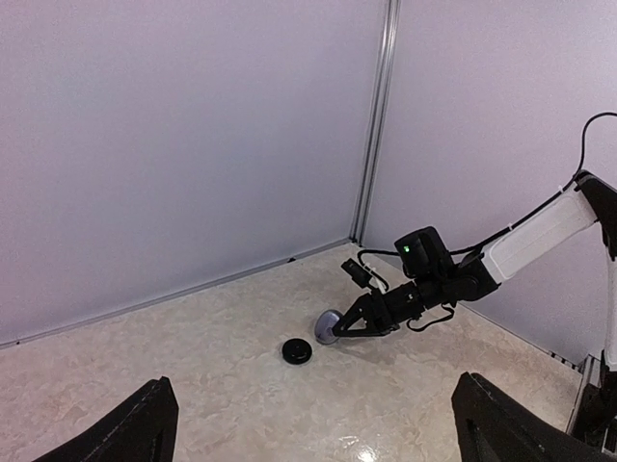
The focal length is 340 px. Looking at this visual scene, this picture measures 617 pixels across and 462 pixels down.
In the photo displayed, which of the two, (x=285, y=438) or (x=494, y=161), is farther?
(x=494, y=161)

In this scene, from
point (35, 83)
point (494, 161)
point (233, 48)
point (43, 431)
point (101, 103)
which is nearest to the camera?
point (43, 431)

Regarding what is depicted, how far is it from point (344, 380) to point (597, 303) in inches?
22.59

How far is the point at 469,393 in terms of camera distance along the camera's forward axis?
8.3 cm

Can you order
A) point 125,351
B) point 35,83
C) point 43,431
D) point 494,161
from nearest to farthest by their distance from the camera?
1. point 43,431
2. point 35,83
3. point 125,351
4. point 494,161

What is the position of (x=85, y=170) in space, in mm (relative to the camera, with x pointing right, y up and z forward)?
(-367, 100, 469)

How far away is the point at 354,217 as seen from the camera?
3.271 ft

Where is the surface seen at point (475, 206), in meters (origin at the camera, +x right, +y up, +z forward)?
(0.394, 0.060, 0.742)

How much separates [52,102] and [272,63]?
1.374 feet

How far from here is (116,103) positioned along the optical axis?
462 mm

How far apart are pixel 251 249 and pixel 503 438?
74.1 centimetres

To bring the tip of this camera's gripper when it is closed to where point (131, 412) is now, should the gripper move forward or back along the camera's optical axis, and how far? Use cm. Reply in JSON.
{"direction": "back", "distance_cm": 2.4}

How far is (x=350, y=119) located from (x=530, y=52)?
47.6 centimetres

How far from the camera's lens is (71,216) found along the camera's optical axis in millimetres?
478

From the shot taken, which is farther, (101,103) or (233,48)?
(233,48)

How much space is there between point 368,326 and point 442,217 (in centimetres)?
42.4

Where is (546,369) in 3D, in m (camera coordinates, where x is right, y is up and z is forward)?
(0.477, -0.278, 0.533)

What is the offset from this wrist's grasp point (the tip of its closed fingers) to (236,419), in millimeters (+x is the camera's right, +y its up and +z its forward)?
(-102, -210, 323)

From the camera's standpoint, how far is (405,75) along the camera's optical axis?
0.800 meters

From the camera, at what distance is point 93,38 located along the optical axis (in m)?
0.392

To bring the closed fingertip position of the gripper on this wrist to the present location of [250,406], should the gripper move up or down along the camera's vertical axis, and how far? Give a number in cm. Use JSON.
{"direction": "down", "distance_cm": 20.0}

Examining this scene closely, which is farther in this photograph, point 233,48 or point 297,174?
point 297,174

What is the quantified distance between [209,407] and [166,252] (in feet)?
1.072

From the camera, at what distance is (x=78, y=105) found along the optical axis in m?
0.421

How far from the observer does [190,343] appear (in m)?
0.538

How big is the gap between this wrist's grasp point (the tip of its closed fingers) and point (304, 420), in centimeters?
39.8

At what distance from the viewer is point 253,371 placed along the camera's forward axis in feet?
1.657
